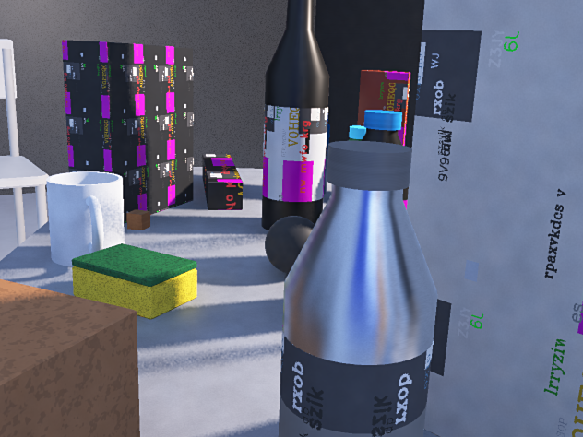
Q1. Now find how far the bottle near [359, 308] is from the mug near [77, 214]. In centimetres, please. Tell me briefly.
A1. The distance is about 44.4 cm.

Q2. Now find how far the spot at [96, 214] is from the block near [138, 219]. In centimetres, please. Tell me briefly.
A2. The distance is about 16.4 cm.

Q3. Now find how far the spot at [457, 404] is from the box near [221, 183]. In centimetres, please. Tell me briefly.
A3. The distance is about 54.8 cm.

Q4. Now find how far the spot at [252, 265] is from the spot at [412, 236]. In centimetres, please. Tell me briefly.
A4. The distance is about 41.4 cm.

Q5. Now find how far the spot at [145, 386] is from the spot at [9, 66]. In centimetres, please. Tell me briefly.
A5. The distance is about 200.0 cm.

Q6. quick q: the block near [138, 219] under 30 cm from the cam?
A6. No.

